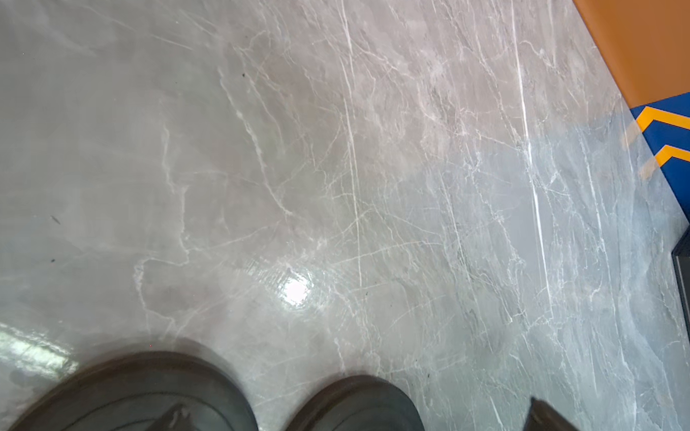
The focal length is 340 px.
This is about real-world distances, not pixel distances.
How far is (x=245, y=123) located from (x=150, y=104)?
4.6 centimetres

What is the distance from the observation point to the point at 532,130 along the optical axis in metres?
0.341

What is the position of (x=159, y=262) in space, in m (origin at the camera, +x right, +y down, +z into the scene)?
(-0.091, 0.022, 0.173)

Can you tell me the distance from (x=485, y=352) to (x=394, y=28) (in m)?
0.258

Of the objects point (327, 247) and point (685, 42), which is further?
point (685, 42)

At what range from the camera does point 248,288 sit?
0.193 meters

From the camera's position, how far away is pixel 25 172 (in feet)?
0.500

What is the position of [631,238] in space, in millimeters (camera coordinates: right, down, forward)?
(390, 29, 443)

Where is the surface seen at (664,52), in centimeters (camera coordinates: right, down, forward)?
(41.2, -19.7, 42.5)

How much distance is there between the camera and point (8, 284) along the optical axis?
0.147 meters

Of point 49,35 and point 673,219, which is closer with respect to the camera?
point 49,35

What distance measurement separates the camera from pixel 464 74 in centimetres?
29.4

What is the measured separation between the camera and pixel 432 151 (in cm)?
27.0

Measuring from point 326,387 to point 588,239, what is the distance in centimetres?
35.0

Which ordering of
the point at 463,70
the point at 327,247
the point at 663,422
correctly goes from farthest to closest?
the point at 663,422, the point at 463,70, the point at 327,247

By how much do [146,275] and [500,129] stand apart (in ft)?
0.985

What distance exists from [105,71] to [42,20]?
0.027m

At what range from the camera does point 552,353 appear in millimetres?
336

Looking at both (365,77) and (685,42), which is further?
(685,42)

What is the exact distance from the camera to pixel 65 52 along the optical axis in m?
0.162

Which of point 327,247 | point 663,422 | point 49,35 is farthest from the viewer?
point 663,422

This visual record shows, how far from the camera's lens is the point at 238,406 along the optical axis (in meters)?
0.173

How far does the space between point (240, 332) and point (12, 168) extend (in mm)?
119
